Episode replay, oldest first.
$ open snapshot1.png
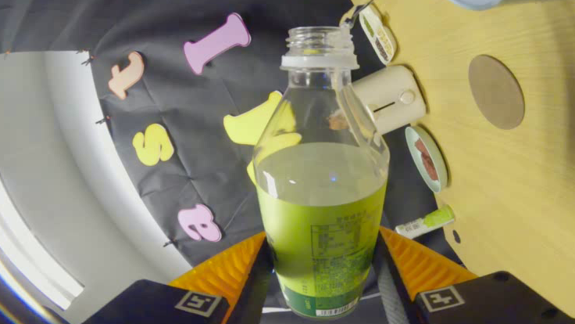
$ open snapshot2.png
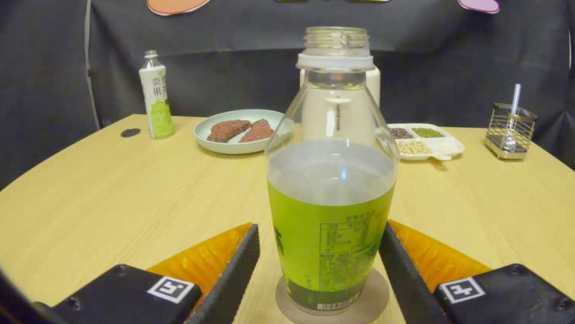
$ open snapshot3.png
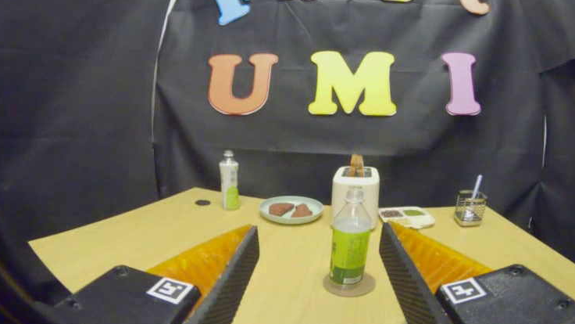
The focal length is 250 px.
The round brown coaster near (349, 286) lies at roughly 37.3 cm from the camera.
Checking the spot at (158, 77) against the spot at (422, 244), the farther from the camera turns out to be the spot at (158, 77).
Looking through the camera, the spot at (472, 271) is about 7.8 cm away.
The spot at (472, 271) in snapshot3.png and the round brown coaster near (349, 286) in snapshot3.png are 35.2 cm apart.
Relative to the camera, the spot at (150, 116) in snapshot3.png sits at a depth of 95.2 cm.
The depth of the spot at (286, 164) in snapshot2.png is 10.8 cm.
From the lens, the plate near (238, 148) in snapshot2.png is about 40.8 cm away.
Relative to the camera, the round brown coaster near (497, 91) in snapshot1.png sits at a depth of 21.7 cm.
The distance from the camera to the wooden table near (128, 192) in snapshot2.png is 31.5 cm.
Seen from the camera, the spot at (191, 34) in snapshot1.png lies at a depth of 79.5 cm.
